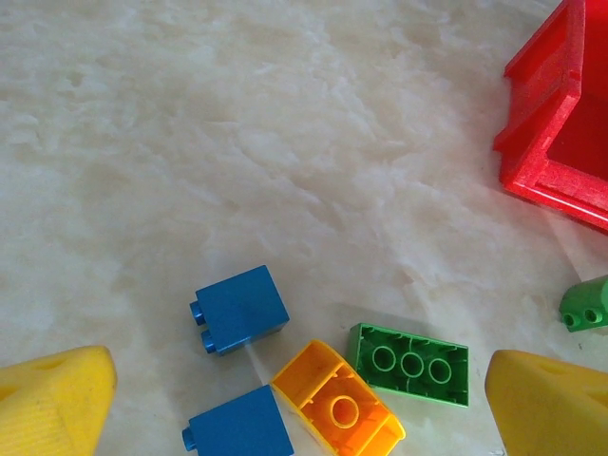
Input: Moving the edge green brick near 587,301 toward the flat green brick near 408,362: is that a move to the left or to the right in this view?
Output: left
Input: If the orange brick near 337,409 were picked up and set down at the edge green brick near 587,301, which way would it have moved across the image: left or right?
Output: right
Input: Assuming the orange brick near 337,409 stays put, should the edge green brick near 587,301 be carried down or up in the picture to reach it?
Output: down
